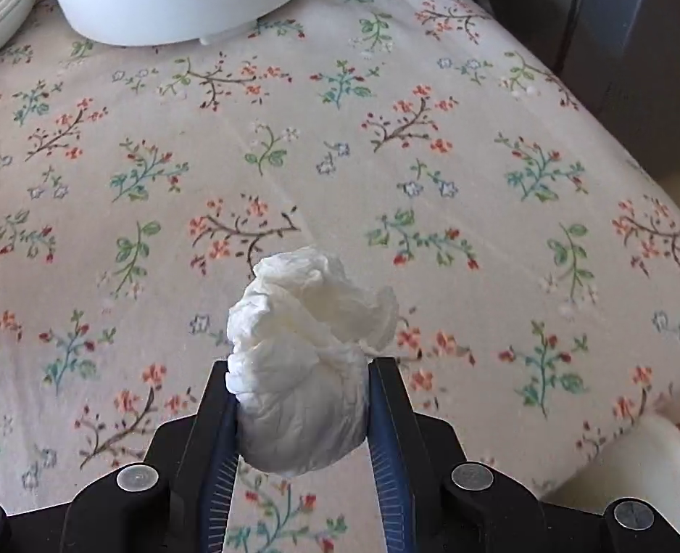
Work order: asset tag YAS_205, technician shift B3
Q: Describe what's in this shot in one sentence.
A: A black two-fingered gripper with blue inner pads holds a crumpled white wad above a pale cloth printed with small flowers, with part of a white object at the top edge.
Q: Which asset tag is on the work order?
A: The asset tag is YAS_205.
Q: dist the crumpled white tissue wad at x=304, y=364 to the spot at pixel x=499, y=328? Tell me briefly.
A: Around 0.136 m.
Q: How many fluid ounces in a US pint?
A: 16 fluid ounces
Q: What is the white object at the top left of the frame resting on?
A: The floral-patterned cloth
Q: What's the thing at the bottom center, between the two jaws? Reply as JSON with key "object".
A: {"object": "crumpled white wad, like tissue"}
